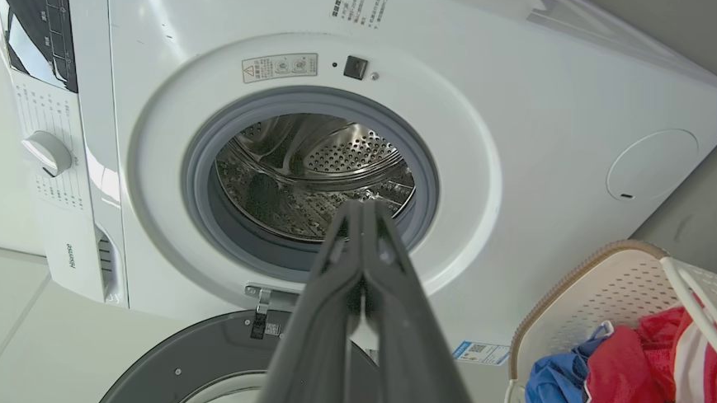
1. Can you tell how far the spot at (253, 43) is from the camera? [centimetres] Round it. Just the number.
41
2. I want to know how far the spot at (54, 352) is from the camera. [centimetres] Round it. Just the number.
105
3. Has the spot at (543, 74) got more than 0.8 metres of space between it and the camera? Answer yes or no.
No.
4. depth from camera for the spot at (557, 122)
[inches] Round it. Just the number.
18
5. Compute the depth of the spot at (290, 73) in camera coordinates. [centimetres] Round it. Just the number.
44
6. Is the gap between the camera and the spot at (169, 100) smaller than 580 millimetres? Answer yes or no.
Yes.
